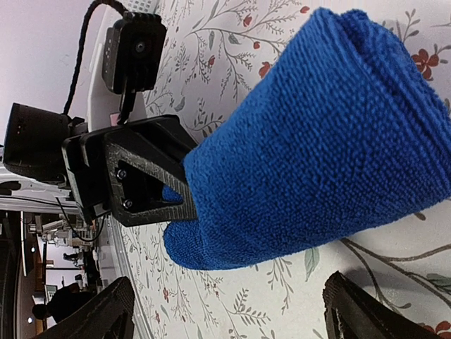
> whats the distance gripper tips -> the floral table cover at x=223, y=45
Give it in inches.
7.3 in.
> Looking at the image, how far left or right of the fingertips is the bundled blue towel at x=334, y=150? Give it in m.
0.023 m to the right.
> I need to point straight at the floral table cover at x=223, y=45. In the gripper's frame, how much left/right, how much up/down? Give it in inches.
0.1 in to the left / 4.0 in up.
